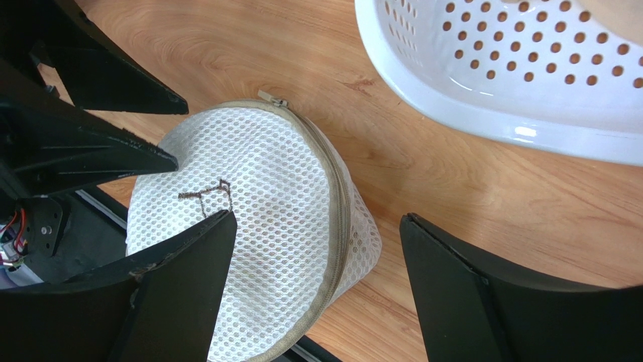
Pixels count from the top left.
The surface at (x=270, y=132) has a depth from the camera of 0.202 m.
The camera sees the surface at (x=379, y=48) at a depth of 0.150 m.
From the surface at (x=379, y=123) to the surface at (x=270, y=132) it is 0.085 m.
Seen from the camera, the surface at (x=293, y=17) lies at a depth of 0.260 m.
